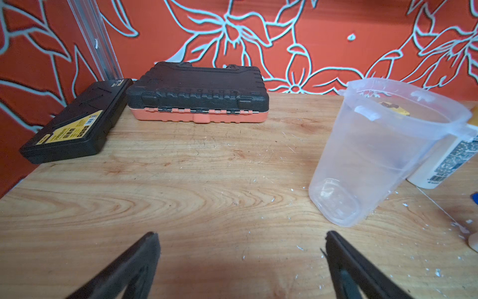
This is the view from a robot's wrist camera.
Estimate how far the black tool case seen at (72, 136) sits to the left or right of the gripper tips. Report lengths in mm. -> left 250
Robot self-check: advance 270mm in gripper direction; still short of the black tool case seen at (72, 136)? (yes/no) -> No.
